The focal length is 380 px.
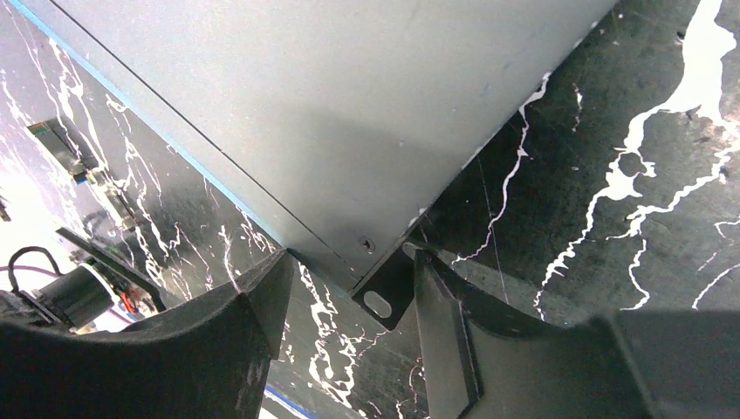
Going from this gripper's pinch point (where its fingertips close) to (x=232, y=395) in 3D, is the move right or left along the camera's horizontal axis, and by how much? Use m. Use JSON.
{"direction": "left", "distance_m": 0.022}

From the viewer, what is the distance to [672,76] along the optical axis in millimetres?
92

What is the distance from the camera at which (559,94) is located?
0.350 feet

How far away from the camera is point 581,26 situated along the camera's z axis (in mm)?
63

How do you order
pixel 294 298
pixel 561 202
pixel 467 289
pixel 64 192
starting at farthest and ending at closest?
pixel 64 192 → pixel 294 298 → pixel 561 202 → pixel 467 289

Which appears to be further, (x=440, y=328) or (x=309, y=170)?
(x=309, y=170)

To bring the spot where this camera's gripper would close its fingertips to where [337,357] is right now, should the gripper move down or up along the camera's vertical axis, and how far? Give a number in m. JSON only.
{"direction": "down", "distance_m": 0.082}

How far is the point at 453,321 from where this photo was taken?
0.08m

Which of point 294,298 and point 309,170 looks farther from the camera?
point 294,298

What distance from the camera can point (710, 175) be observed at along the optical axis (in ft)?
0.32

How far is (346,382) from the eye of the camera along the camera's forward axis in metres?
0.28

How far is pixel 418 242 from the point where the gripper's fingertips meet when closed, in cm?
3.3

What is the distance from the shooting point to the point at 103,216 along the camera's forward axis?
362 millimetres

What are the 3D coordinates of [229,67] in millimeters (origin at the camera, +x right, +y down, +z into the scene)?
(-41, -42, 109)

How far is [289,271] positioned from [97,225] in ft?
1.16

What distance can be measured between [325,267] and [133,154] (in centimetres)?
20.4

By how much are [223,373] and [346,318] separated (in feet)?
0.51

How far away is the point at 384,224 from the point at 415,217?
0.01 m

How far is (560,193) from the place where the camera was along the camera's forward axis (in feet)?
0.40

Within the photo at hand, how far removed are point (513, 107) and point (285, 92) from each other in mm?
60

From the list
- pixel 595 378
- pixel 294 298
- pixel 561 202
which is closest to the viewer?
pixel 595 378

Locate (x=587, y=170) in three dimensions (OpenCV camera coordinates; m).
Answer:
(0.065, -0.013, 0.113)

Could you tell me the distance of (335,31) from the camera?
86 mm

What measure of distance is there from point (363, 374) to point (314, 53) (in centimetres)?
22.1

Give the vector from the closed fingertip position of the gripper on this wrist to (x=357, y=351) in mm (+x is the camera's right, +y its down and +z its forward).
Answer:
(-1, 71, 93)

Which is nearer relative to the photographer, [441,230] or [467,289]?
[467,289]

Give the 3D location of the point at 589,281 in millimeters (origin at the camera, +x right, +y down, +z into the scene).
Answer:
(77, 24, 132)
